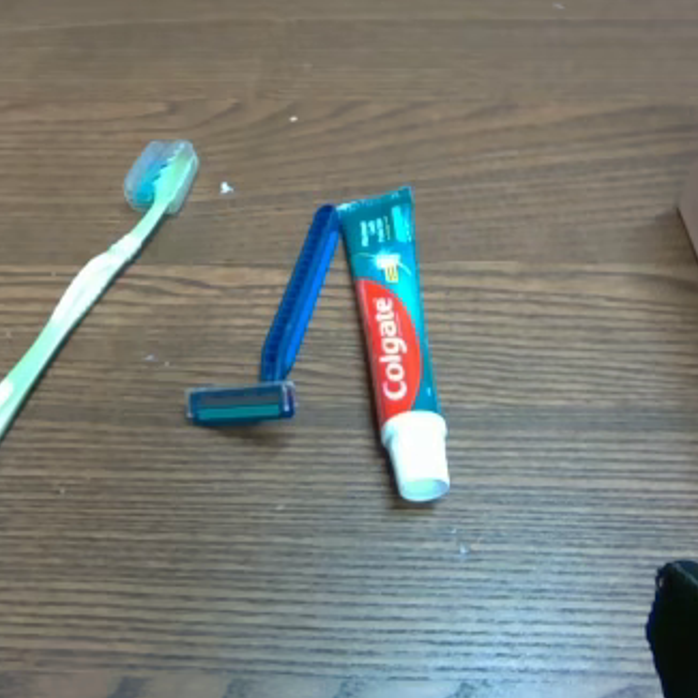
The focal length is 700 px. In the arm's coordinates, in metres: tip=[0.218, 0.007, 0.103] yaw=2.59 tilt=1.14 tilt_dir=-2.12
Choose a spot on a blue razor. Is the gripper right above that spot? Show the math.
Blue razor: pixel (253, 403)
Spot straight below the gripper: below the picture
Error right in the picture: about -0.020 m
Error up in the picture: about 0.100 m
Picture right, in the arm's axes = (cos(yaw), sin(yaw)) = (cos(2.59), sin(2.59)) = (-0.852, 0.524)
Picture up, in the arm's axes = (-sin(yaw), cos(yaw)) = (-0.524, -0.852)
Move = error right * picture right + error up * picture up = -0.020 * (-0.852, 0.524) + 0.100 * (-0.524, -0.852) = (-0.035, -0.096) m
Goal = tip + move = (0.218, 0.007) + (-0.035, -0.096) = (0.183, -0.089) m
Distance to move = sqrt((-0.035)^2 + (-0.096)^2) = 0.102 m
Lined up (within 0.02 m)? 0.102 >= 0.02, so no
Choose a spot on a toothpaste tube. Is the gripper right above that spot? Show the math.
Toothpaste tube: pixel (377, 219)
Spot straight below the gripper: below the picture
Error right in the picture: about 0.026 m
Error up in the picture: about 0.191 m
Picture right, in the arm's axes = (cos(yaw), sin(yaw)) = (cos(2.59), sin(2.59)) = (-0.852, 0.524)
Picture up, in the arm's axes = (-sin(yaw), cos(yaw)) = (-0.524, -0.852)
Move = error right * picture right + error up * picture up = 0.026 * (-0.852, 0.524) + 0.191 * (-0.524, -0.852) = (-0.122, -0.149) m
Goal = tip + move = (0.218, 0.007) + (-0.122, -0.149) = (0.096, -0.142) m
Distance to move = sqrt((-0.122)^2 + (-0.149)^2) = 0.193 m
Lined up (within 0.02 m)? 0.193 >= 0.02, so no
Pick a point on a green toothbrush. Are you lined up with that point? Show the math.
Green toothbrush: pixel (163, 172)
Spot straight below the gripper: below the picture
Error right in the picture: about -0.070 m
Error up in the picture: about 0.222 m
Picture right, in the arm's axes = (cos(yaw), sin(yaw)) = (cos(2.59), sin(2.59)) = (-0.852, 0.524)
Picture up, in the arm's axes = (-sin(yaw), cos(yaw)) = (-0.524, -0.852)
Move = error right * picture right + error up * picture up = -0.070 * (-0.852, 0.524) + 0.222 * (-0.524, -0.852) = (-0.057, -0.226) m
Goal = tip + move = (0.218, 0.007) + (-0.057, -0.226) = (0.161, -0.219) m
Distance to move = sqrt((-0.057)^2 + (-0.226)^2) = 0.233 m
Lined up (within 0.02 m)? 0.233 >= 0.02, so no
